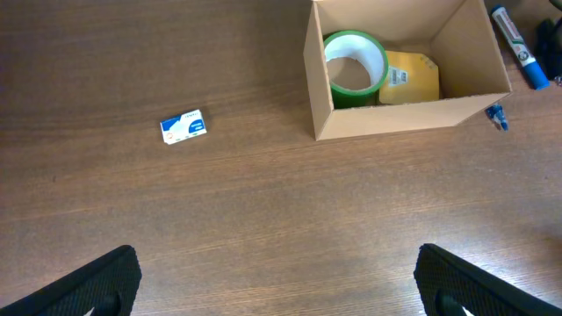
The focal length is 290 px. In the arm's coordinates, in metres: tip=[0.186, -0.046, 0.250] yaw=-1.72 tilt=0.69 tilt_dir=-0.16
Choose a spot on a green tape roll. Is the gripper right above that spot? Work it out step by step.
Green tape roll: at (352, 44)
Where the gripper would land: (278, 235)
Gap right in the picture ≈ 0.095 m
Gap up in the picture ≈ 0.244 m
Picture right, in the arm's axes = (cos(yaw), sin(yaw)) = (cos(-1.72), sin(-1.72)) = (-0.149, -0.989)
Picture up, in the arm's axes = (-sin(yaw), cos(yaw)) = (0.989, -0.149)
Move = gap right × picture right + gap up × picture up = 0.095 × (-0.149, -0.989) + 0.244 × (0.989, -0.149) = (0.227, -0.130) m
Goal = tip + move = (0.186, -0.046) + (0.227, -0.130) = (0.413, -0.176) m
Distance to move = √(0.227² + (-0.130)²) = 0.262 m
Lined up (within 0.02 m)? 0.262 ≥ 0.02, so no
